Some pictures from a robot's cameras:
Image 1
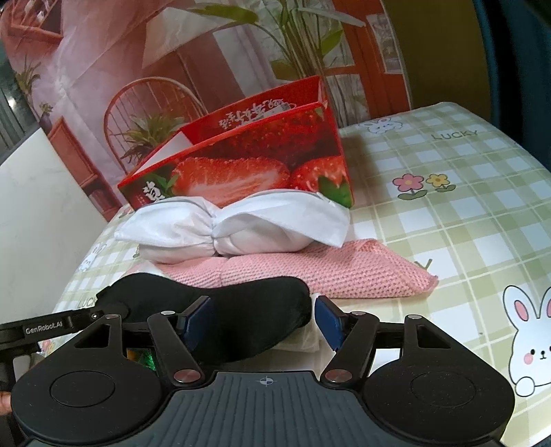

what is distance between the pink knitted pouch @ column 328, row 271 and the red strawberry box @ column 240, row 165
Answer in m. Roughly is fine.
0.15
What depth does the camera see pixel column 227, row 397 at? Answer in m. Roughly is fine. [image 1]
0.05
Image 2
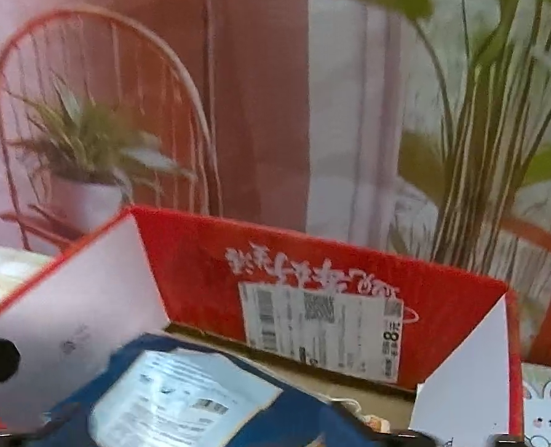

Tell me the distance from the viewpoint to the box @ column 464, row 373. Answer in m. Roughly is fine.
0.27
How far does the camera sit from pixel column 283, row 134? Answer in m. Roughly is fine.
0.47
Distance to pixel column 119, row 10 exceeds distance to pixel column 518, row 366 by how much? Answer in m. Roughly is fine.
0.26
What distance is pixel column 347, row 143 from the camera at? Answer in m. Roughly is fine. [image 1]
0.41
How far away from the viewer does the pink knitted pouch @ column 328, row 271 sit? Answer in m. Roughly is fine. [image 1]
0.20
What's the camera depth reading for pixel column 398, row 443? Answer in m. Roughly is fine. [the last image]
0.09
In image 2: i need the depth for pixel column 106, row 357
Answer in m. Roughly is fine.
0.33
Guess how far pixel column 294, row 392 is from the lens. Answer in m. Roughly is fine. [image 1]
0.05
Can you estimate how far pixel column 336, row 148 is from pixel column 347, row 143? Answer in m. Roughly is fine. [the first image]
0.21
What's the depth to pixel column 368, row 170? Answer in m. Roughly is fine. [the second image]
0.45
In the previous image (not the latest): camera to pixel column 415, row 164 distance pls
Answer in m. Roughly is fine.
0.29
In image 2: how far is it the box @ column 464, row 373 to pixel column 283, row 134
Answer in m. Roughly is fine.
0.30
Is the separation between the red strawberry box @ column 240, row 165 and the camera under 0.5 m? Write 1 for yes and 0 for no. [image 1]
1
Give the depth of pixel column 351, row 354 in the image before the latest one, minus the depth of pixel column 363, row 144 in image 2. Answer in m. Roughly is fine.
-0.38
